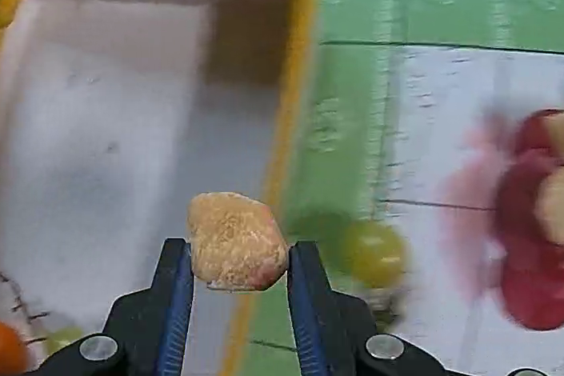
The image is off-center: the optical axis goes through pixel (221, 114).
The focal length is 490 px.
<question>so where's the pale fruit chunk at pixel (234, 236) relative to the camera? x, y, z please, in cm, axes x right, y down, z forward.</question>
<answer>0.0, 2.6, 11.7</answer>
